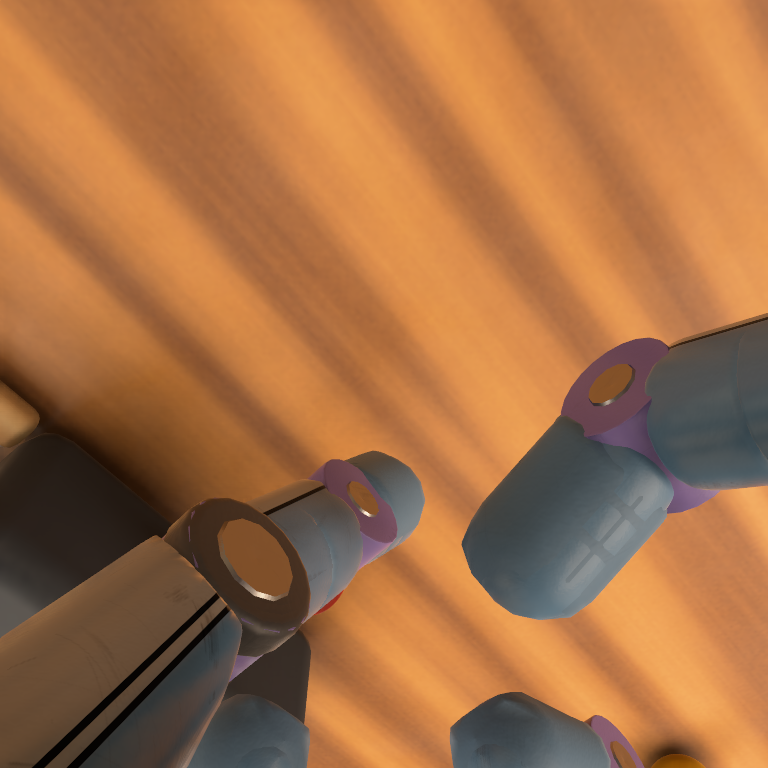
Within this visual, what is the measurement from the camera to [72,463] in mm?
208

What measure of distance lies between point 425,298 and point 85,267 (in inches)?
3.63

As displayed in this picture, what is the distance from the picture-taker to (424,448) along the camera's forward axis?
0.736ft

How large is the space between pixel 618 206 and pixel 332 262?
7.7 centimetres

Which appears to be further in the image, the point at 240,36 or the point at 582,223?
the point at 582,223

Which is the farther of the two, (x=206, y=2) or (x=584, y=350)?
(x=584, y=350)

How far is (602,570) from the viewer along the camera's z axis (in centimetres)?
10.7

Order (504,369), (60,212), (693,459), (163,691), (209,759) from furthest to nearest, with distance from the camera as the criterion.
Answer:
(504,369) > (60,212) > (209,759) > (693,459) > (163,691)

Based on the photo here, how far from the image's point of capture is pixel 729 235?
195 mm

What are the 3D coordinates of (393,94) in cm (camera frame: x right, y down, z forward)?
(0.2, -7.0, 17.8)

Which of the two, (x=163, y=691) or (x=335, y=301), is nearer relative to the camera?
(x=163, y=691)

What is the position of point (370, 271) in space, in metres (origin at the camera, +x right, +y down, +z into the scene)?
(-0.004, -0.031, 0.198)

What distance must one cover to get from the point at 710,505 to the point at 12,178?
225mm

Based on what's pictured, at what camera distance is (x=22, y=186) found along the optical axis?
187 mm

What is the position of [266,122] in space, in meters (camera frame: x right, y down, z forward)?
(-0.029, -0.065, 0.181)

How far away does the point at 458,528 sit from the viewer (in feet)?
0.782

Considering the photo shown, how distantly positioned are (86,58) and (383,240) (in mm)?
83

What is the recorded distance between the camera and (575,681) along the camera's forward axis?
0.272m

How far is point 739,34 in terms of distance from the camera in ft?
0.567

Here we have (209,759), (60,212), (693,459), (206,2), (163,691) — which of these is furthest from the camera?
(60,212)

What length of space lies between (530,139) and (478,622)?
163mm

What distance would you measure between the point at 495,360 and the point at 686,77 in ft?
0.282

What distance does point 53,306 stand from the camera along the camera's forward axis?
0.202 meters
